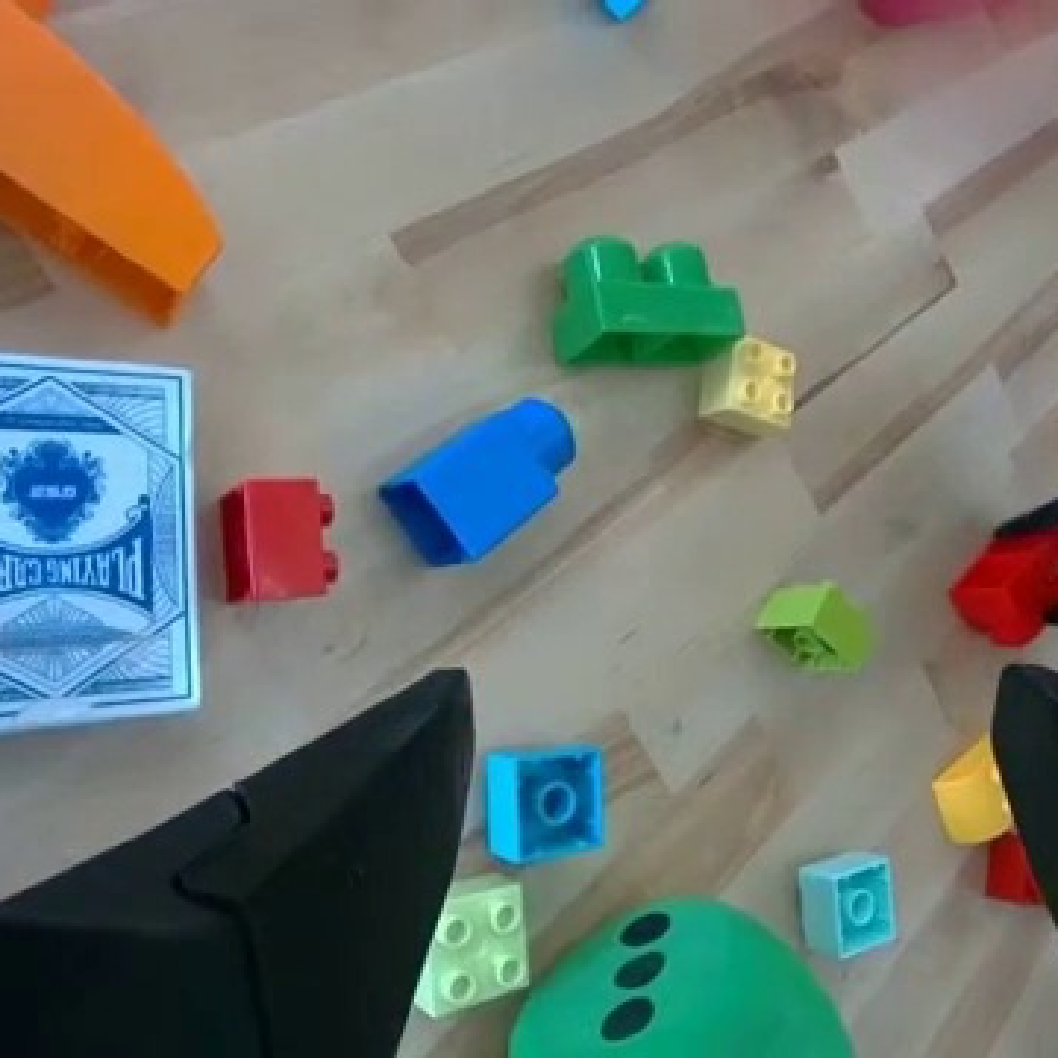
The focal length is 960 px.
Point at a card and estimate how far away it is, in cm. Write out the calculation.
Location: (42, 536)
Edge pixels: (39, 357), (39, 727)
Apparent size = 727 - 357 = 370 px
Physical size ≈ 9.1 cm
Depth = focal length * physical size / apparent size = 960 * 9.1 / 370 = 23.6 cm
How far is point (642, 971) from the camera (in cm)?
28.7
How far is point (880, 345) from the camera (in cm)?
44.3
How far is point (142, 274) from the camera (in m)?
0.245
